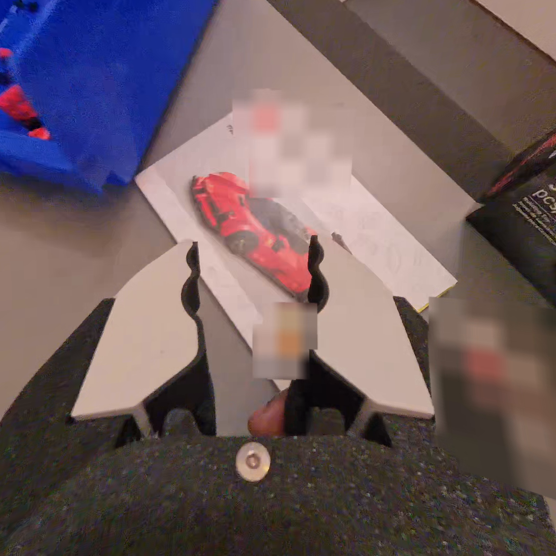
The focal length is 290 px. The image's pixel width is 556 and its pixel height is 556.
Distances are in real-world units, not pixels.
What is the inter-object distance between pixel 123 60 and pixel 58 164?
69mm

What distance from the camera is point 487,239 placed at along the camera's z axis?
204mm

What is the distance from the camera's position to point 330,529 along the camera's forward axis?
1.78 inches

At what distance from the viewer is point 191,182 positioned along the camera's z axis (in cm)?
20.9

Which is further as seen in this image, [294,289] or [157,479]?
[294,289]

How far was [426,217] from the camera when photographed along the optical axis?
0.679ft

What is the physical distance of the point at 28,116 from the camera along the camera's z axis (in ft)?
0.67

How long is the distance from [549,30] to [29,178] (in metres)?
0.43

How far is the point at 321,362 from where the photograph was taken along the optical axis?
2.87 inches

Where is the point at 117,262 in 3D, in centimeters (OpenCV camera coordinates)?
(-11.5, -1.2, 19.8)

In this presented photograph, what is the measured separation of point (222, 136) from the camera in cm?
21.7

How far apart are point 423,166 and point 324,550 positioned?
23.1cm

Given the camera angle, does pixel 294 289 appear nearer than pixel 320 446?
No

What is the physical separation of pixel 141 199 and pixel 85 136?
68 mm

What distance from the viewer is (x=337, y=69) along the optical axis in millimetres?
229

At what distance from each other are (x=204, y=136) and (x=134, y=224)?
87 millimetres

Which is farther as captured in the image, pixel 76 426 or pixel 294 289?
pixel 294 289

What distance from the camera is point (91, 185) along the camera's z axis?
0.16 meters

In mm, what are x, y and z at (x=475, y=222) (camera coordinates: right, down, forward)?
(130, -38, 201)

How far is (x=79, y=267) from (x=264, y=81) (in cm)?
20.3

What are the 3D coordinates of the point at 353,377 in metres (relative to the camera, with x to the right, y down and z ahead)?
(0.017, 0.023, 0.070)
